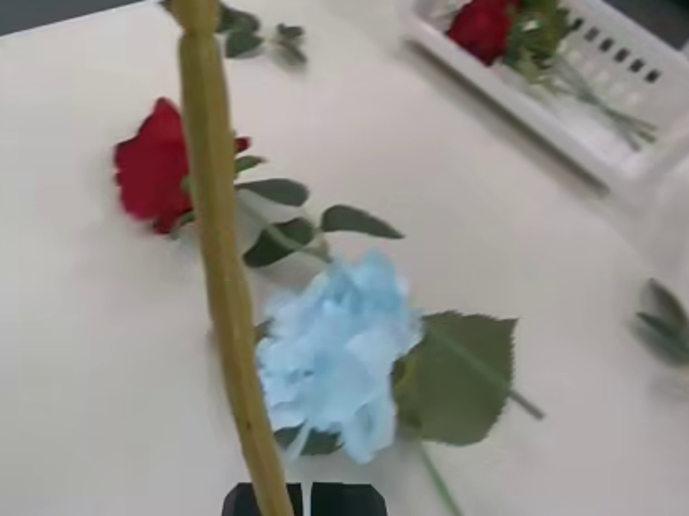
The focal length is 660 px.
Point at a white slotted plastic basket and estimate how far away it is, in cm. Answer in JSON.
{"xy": [625, 66], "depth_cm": 90.7}
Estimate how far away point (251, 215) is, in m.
0.49
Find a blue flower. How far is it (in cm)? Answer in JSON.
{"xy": [335, 353], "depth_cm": 33.7}
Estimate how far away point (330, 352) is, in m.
0.34
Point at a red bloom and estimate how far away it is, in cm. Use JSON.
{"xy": [150, 175], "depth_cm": 41.9}
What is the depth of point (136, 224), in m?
0.45
